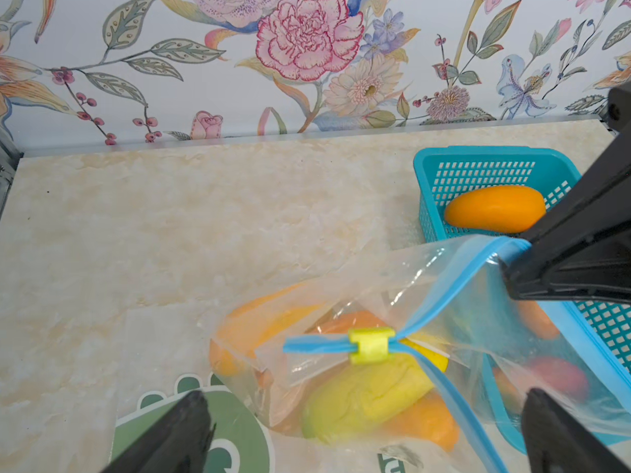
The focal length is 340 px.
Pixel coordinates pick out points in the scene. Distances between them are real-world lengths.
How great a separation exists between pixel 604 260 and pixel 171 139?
1.990ft

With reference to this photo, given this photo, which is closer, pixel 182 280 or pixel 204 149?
pixel 182 280

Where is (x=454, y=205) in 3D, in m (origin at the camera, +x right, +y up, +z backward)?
(0.205, 0.043, -0.475)

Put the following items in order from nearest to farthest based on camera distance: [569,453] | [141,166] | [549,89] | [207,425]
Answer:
[569,453] < [207,425] < [141,166] < [549,89]

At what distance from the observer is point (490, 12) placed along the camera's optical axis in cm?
50.1

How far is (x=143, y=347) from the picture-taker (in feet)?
1.36

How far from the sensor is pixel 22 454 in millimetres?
368

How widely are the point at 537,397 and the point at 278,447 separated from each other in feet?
1.12

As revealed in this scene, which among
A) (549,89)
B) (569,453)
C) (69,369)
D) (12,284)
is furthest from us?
(549,89)

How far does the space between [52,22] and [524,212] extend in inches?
25.01

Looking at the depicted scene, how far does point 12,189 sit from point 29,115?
0.10 metres

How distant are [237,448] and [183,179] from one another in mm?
342

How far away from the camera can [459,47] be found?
54.0 centimetres

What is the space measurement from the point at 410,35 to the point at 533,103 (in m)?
0.37

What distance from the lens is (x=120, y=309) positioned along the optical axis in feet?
1.43

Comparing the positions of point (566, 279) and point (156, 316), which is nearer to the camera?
point (566, 279)

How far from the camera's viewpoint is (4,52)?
46.0 cm

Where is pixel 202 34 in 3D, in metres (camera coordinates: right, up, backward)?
(-0.145, 0.250, -0.465)

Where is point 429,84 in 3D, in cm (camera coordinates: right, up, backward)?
(21.1, 26.3, -59.0)

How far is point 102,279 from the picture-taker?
453mm

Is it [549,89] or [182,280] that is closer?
[182,280]

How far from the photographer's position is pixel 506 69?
59.5cm

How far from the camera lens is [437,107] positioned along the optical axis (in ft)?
2.09
